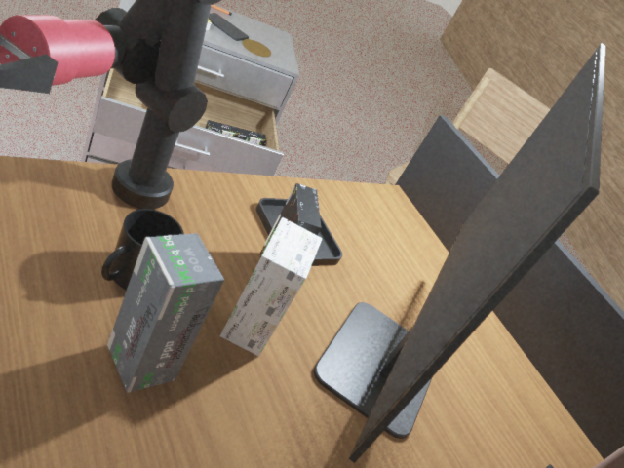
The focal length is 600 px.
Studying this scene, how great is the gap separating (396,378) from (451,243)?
26.97 inches

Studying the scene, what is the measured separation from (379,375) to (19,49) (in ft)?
2.188

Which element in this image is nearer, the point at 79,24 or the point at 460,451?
the point at 79,24

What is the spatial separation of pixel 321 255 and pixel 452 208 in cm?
36.5

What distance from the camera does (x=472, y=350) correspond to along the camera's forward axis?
1.101 metres

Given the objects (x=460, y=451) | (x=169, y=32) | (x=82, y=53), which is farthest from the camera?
(x=460, y=451)

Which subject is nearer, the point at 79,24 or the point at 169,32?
the point at 79,24

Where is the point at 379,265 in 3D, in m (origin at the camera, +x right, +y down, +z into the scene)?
(0.132, 0.062, 1.175)

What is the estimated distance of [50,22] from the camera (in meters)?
0.711

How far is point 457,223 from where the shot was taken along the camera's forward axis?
4.271 feet

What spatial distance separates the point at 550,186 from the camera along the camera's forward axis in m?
0.555

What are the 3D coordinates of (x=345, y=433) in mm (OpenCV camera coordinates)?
(47, 279, 843)

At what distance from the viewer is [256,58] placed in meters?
1.892

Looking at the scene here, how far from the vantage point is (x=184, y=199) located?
1071 millimetres

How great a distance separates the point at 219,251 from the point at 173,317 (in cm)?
34.0

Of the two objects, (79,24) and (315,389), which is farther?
(315,389)

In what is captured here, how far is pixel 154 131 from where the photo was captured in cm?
93.2

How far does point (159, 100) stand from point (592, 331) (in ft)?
2.687

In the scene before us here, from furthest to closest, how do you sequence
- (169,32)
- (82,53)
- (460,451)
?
(460,451) > (169,32) > (82,53)

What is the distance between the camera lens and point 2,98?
2.276 m

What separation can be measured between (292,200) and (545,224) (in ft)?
1.738

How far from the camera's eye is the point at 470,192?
50.17 inches

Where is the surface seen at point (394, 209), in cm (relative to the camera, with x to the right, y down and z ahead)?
(18.6, -5.6, 136.0)
